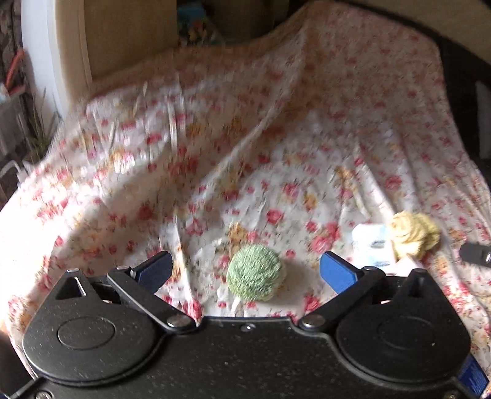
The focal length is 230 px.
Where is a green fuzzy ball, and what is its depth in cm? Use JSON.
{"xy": [256, 272], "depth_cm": 22.3}
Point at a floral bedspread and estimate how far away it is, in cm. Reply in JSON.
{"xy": [215, 153], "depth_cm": 37.1}
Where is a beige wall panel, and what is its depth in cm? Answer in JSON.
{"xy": [129, 37], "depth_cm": 40.5}
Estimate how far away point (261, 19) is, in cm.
95.8
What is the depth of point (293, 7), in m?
0.884
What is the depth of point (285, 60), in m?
0.568
